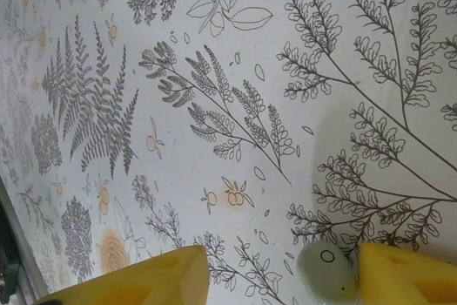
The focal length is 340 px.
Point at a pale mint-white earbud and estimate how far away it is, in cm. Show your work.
Pixel: (324, 268)
Edge pixels: (307, 297), (355, 280)
Size in pixels = √((355 − 307)² + (297 − 280)²) = 51 px
Actual size ≈ 1.5 cm
Depth = focal length × actual size ÷ size in pixels = 340 × 1.5 ÷ 51 = 10.0 cm
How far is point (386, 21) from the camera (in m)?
0.093
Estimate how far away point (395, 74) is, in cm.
9.2
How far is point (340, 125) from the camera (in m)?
0.103
